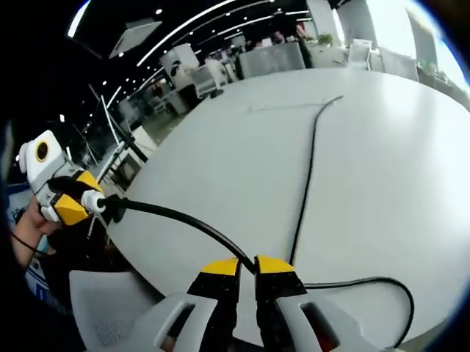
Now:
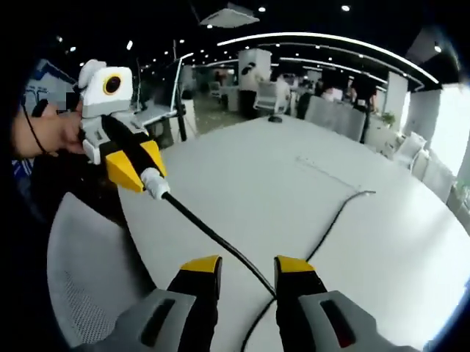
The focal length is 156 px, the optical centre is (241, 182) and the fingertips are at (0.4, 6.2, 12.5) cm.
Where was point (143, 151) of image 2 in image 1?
[79, 183]
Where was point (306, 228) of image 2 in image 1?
[287, 162]
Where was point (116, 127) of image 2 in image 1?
[58, 181]
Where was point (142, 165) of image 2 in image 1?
[80, 193]
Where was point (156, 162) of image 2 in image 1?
[90, 184]
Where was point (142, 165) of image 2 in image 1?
[80, 194]
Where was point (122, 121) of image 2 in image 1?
[62, 174]
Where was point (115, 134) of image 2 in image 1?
[58, 186]
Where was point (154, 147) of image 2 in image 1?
[87, 175]
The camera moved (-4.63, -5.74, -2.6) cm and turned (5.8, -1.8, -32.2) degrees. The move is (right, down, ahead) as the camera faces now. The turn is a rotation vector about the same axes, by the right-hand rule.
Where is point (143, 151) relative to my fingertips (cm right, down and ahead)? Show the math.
Match in image 1: (79, 183)
Lens distortion: too large to triangulate
Depth by eye ≈ 13.8 cm
Right of the camera ≈ -10.4 cm
Down from the camera ≈ -3.3 cm
Offset = (right, down, depth) − fingertips = (-10.4, -3.3, 13.8) − (0.4, 6.2, 12.5) = (-10.8, -9.5, 1.3) cm
Between the fingers? no
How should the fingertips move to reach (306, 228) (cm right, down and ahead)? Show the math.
Match in image 1: (287, 162)
Lens distortion: too large to triangulate
Depth by eye ≈ 32.0 cm
Right of the camera ≈ 14.6 cm
Down from the camera ≈ 10.4 cm
Offset = (right, down, depth) − fingertips = (14.6, 10.4, 32.0) − (0.4, 6.2, 12.5) = (14.2, 4.2, 19.5) cm
Between the fingers? no
